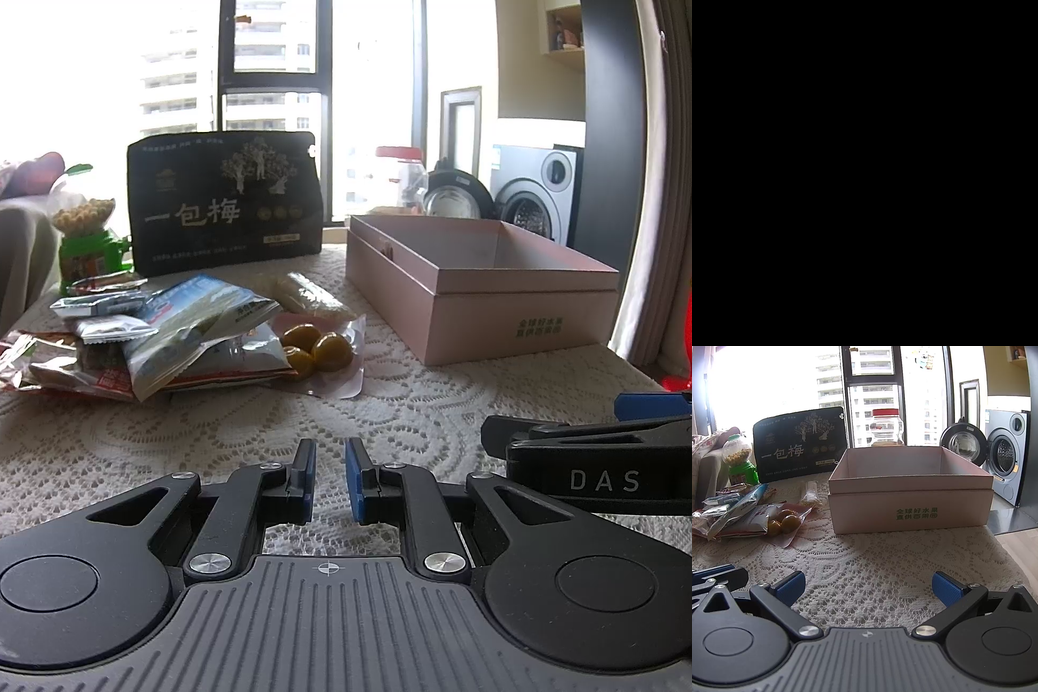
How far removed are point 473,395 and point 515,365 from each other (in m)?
0.062

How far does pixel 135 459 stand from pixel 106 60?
2.763 m

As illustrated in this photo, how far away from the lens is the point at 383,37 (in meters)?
2.140

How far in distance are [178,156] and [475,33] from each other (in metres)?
2.344

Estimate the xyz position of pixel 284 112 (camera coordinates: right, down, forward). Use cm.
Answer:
(-37.1, -149.3, 222.2)

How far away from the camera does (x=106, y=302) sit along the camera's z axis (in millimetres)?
260

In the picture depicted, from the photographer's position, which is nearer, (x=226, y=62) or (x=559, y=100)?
(x=559, y=100)

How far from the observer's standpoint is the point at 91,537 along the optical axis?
5.8 centimetres

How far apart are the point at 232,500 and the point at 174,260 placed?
407 mm

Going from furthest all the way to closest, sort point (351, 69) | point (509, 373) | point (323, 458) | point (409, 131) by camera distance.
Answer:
1. point (409, 131)
2. point (351, 69)
3. point (509, 373)
4. point (323, 458)

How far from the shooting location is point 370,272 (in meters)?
0.359

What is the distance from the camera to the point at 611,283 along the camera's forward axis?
0.957ft

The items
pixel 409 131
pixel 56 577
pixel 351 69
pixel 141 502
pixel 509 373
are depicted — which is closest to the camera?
pixel 56 577

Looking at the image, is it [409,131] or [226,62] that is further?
[409,131]

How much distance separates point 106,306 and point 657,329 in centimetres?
177.4

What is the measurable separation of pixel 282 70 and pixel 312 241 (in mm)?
2236

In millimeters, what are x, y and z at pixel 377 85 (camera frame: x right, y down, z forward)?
(238, -1778, 2309)

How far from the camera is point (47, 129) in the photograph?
1.742 meters

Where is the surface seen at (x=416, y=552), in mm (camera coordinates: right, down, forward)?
(13, 37, 65)

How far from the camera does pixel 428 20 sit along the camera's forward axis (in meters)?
2.072

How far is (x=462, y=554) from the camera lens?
0.208 feet

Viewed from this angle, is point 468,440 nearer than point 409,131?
Yes

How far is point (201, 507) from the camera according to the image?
8.4 cm
